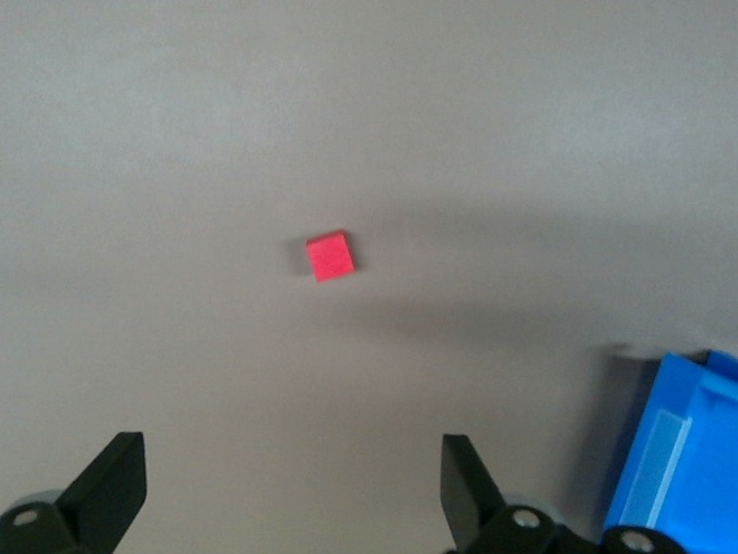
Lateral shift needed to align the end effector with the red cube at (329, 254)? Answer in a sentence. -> The lateral move that lines the hand up with the red cube at (329, 254) is 1.3 cm right.
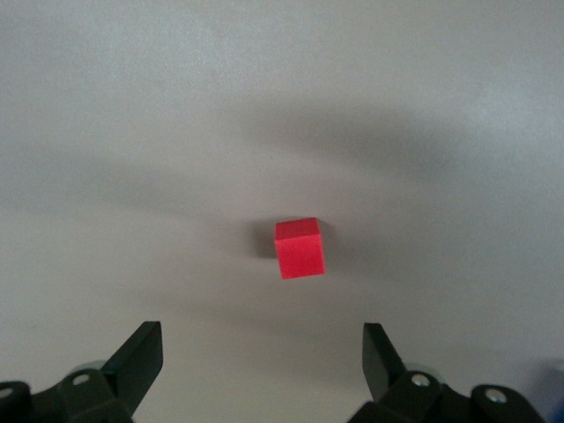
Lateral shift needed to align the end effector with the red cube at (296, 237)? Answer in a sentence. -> The lateral move that lines the hand up with the red cube at (296, 237) is 1.8 cm right.
